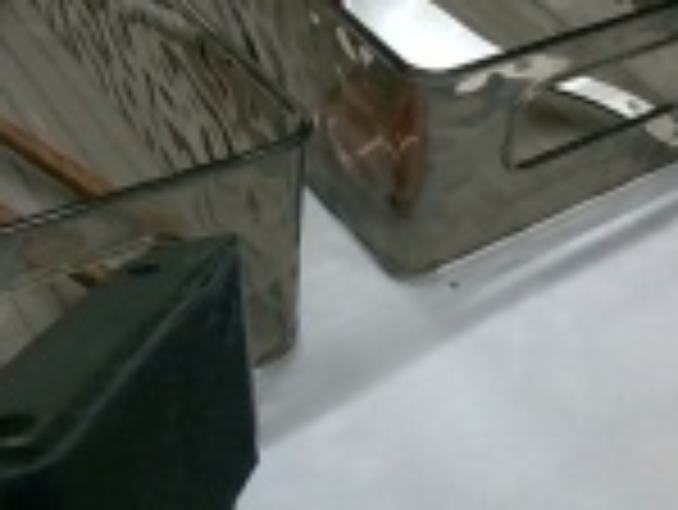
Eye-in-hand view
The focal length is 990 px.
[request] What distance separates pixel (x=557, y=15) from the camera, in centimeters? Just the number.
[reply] 41.7
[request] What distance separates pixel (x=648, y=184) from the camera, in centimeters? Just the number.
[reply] 34.3
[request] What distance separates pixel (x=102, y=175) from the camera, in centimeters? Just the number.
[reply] 33.3
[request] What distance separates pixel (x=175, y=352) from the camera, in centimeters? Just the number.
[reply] 8.4
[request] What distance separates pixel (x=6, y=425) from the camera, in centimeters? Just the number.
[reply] 7.2
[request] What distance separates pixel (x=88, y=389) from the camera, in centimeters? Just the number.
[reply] 7.4
